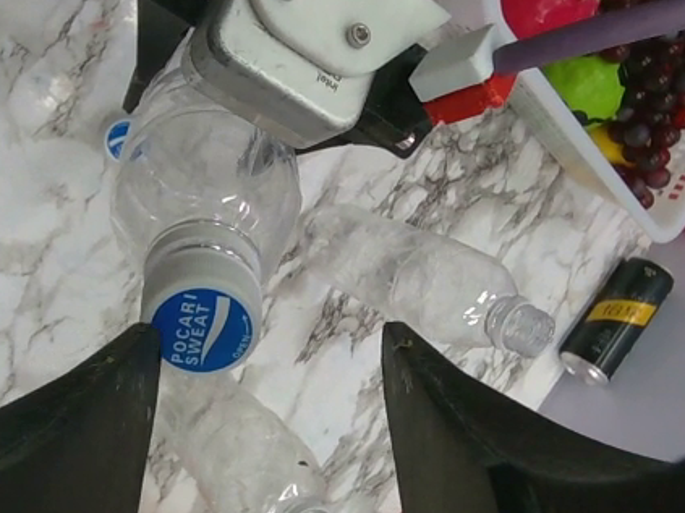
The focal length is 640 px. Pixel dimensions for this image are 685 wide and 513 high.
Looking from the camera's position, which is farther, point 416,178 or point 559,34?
point 416,178

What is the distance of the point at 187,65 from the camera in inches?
5.94

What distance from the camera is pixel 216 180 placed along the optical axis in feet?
0.576

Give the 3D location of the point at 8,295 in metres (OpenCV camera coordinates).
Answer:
(-0.209, 0.024, 0.382)

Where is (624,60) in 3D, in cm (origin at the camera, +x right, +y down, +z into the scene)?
(23.1, -16.2, 53.9)

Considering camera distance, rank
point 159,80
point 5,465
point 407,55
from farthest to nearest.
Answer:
point 159,80 → point 407,55 → point 5,465

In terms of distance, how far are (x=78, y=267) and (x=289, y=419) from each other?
22.8cm

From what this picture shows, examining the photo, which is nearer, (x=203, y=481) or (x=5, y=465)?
(x=5, y=465)

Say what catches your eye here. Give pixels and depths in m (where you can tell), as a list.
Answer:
- clear bottle [201, 186]
- blue cap [201, 327]: 0.150 m

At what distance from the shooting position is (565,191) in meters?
0.672

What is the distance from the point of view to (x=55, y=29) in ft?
1.178

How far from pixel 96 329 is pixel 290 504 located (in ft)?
0.626

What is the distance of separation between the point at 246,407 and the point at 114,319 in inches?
4.49

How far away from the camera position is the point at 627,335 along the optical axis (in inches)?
27.95

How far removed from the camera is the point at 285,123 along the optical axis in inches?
6.20

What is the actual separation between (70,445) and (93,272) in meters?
0.347

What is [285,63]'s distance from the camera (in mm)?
143

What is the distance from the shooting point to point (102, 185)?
0.398 meters
